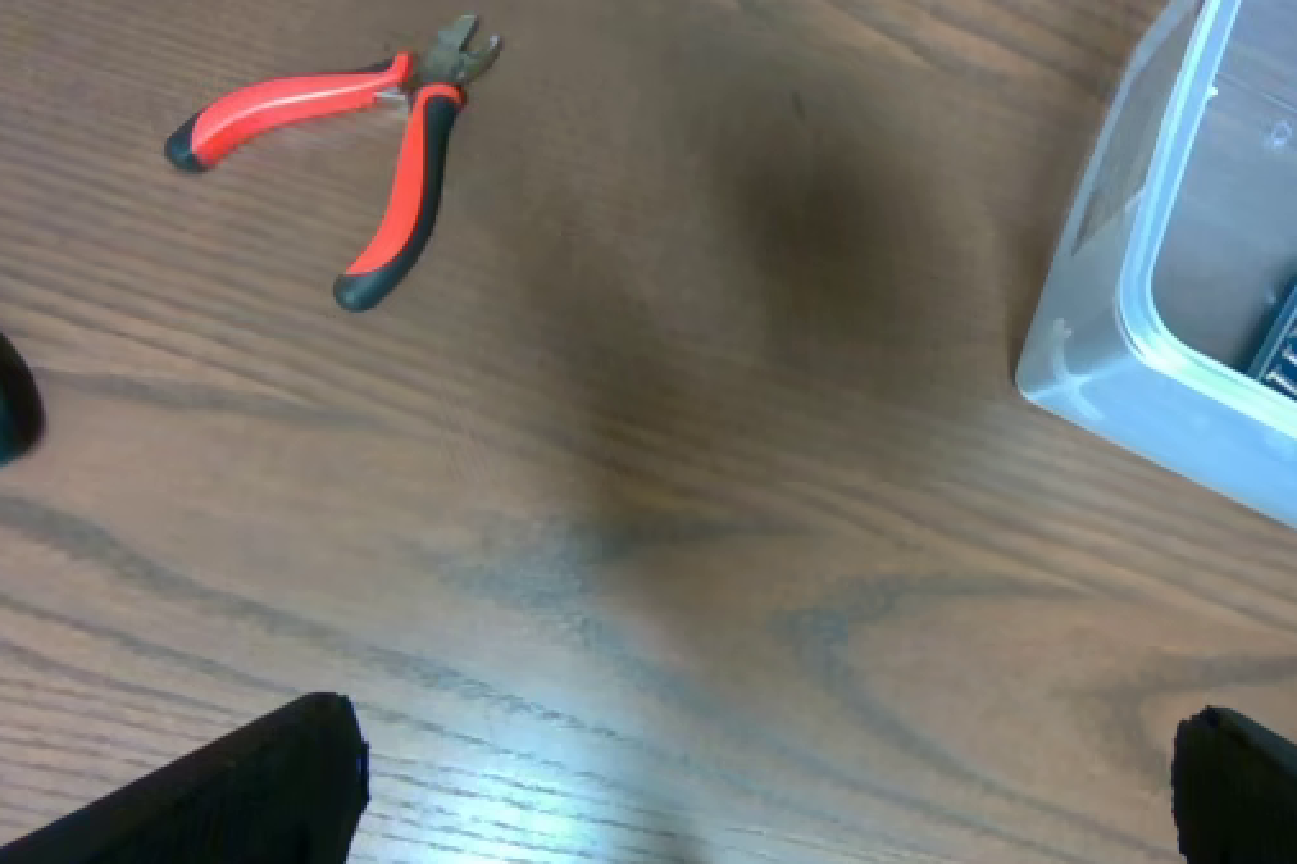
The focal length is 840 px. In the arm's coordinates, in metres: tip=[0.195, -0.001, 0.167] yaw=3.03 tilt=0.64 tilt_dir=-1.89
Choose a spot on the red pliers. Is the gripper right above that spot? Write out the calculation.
Red pliers: at (272, 103)
Where the gripper would land: (686, 646)
Error right in the image: about -0.140 m
Error up in the image: about 0.172 m
Image right, in the arm's axes = (cos(yaw), sin(yaw)) = (cos(3.03), sin(3.03)) = (-0.994, 0.111)
Image up, in the arm's axes = (-sin(yaw), cos(yaw)) = (-0.111, -0.994)
Move = error right * image right + error up * image up = -0.140 * (-0.994, 0.111) + 0.172 * (-0.111, -0.994) = (0.120, -0.187) m
Target = tip + move = (0.195, -0.001) + (0.120, -0.187) = (0.315, -0.188) m
Length of the move = sqrt(0.120^2 + (-0.187)^2) = 0.222 m
Lined up (within 0.02 m)? 0.222 >= 0.02, so no
